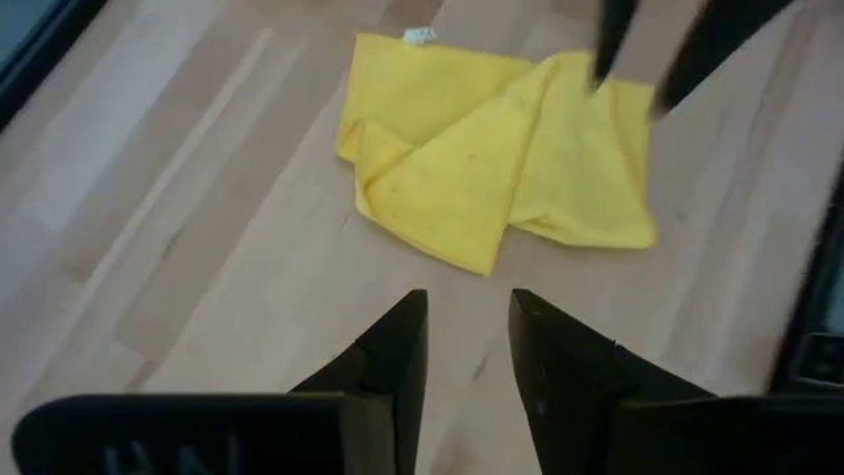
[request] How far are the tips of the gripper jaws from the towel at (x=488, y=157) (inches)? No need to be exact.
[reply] 12 inches
